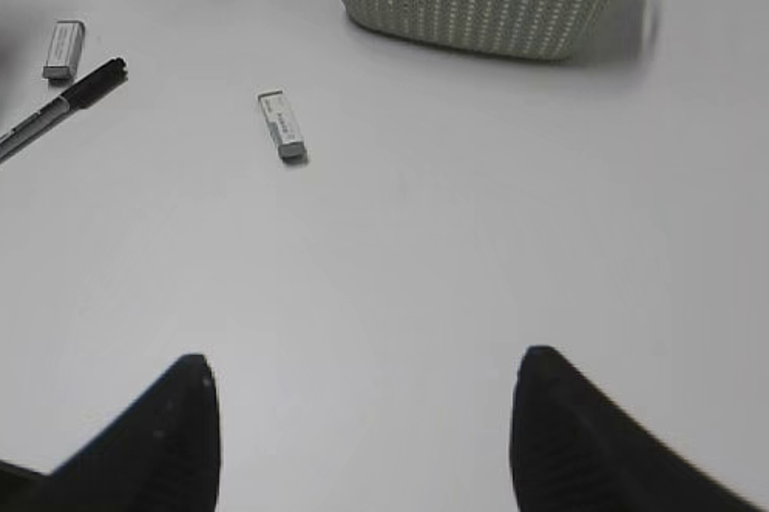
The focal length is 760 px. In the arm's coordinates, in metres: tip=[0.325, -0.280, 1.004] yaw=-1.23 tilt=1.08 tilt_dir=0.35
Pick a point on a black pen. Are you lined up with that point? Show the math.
Black pen: at (99, 82)
Where the gripper would land if lowered straight down: below the image
Gap right in the image ≈ -0.166 m
Gap up in the image ≈ 0.326 m
Image right, in the arm's axes = (cos(yaw), sin(yaw)) = (cos(-1.23), sin(-1.23)) = (0.334, -0.942)
Image up, in the arm's axes = (-sin(yaw), cos(yaw)) = (0.942, 0.334)
Move = gap right × image right + gap up × image up = -0.166 × (0.334, -0.942) + 0.326 × (0.942, 0.334) = (0.252, 0.265) m
New position = tip + move = (0.325, -0.280) + (0.252, 0.265) = (0.577, -0.015) m
Distance to move = √(0.252² + 0.265²) = 0.366 m
Lined up (within 0.02 m)? 0.366 ≥ 0.02, so no
